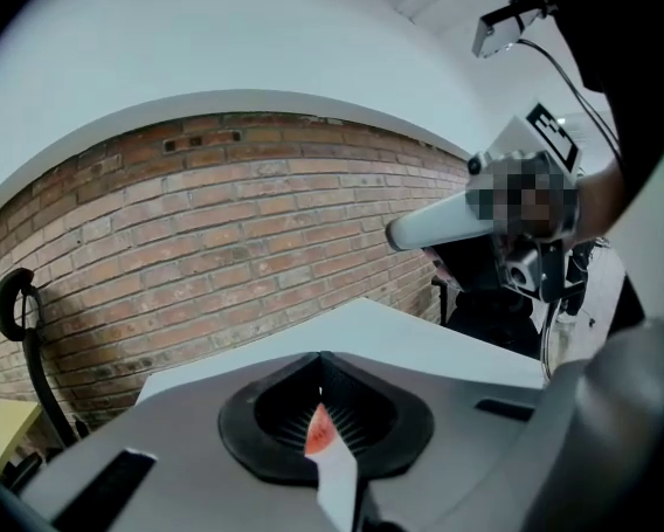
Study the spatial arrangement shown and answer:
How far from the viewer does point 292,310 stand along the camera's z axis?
21.23 inches

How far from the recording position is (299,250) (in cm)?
53.8

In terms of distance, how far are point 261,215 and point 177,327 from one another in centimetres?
39.5

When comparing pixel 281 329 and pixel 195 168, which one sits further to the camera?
pixel 281 329

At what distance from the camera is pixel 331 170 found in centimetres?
57.2

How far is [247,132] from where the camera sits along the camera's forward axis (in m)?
0.415

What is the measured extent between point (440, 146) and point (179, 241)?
1.347 m

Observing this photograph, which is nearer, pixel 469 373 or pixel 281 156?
pixel 469 373

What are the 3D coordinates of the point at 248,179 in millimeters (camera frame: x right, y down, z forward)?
(-232, -247, 440)

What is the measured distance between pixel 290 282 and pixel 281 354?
0.214m

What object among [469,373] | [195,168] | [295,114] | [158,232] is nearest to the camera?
[469,373]

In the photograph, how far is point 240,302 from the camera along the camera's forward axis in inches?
17.92

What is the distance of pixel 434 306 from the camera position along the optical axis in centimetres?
102.1

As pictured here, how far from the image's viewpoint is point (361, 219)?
65.3 centimetres

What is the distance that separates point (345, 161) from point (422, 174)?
0.531 meters

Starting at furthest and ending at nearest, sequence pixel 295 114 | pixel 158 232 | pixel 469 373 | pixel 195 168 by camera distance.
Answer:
pixel 295 114, pixel 195 168, pixel 158 232, pixel 469 373

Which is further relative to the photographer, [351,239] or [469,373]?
[351,239]

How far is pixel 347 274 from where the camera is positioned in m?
0.637

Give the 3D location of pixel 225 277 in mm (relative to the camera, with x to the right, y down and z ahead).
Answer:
(-290, 31, 431)

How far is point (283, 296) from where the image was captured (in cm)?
52.1

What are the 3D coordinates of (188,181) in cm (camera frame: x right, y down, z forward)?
(-37.0, -22.6, 35.6)

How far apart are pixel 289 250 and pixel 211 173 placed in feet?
1.027

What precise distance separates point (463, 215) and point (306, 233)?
476 millimetres
